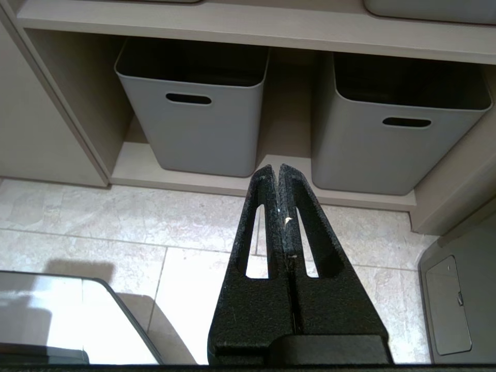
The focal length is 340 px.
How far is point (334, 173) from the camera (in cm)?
72.6
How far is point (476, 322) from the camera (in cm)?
52.0
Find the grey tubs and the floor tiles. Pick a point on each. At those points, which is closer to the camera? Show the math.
Grey tubs: pixel (190, 108), depth ≈ 59.9 cm
Floor tiles: pixel (72, 221), depth ≈ 78.4 cm
Compare the depths: 59.9 < 78.4
Answer: grey tubs
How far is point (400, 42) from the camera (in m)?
0.438
